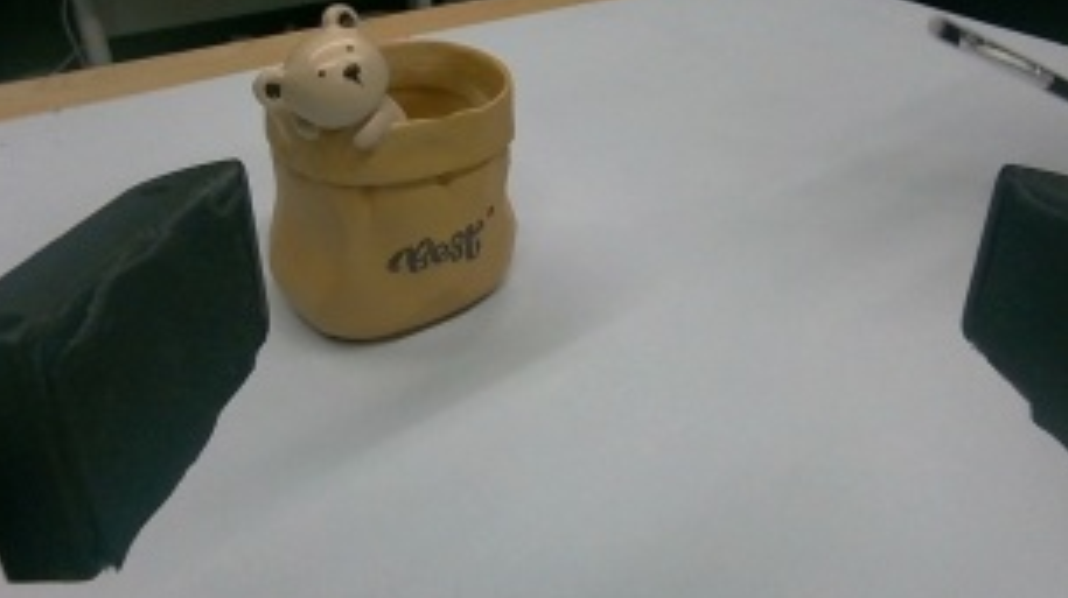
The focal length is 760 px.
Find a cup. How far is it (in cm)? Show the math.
Location: (393, 208)
Edge pixels: (274, 173), (505, 173)
Size in the image = 505 − 274 = 231 px
Physical size ≈ 7.1 cm
Depth = focal length × physical size ÷ size in the image = 760 × 7.1 ÷ 231 = 23.4 cm
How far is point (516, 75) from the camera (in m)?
0.454
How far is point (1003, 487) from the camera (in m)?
0.218
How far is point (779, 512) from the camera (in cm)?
20.7
